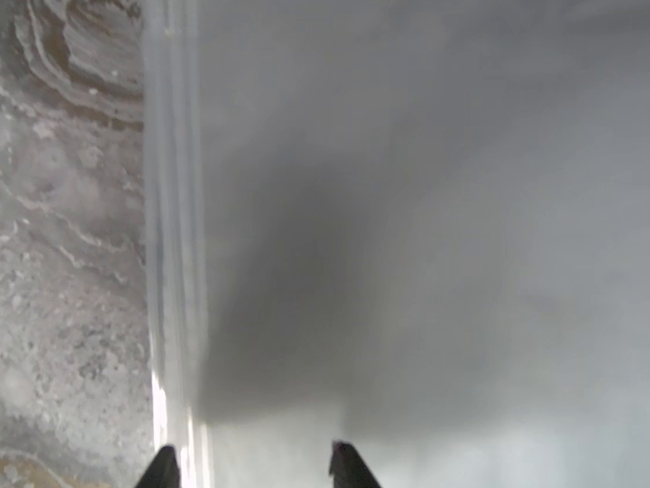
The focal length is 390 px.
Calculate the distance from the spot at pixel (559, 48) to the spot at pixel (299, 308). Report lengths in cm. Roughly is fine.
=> 8
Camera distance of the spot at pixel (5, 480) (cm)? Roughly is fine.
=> 11
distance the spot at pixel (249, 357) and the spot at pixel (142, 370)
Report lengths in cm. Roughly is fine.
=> 3
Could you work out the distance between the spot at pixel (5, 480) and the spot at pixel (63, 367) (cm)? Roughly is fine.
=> 5
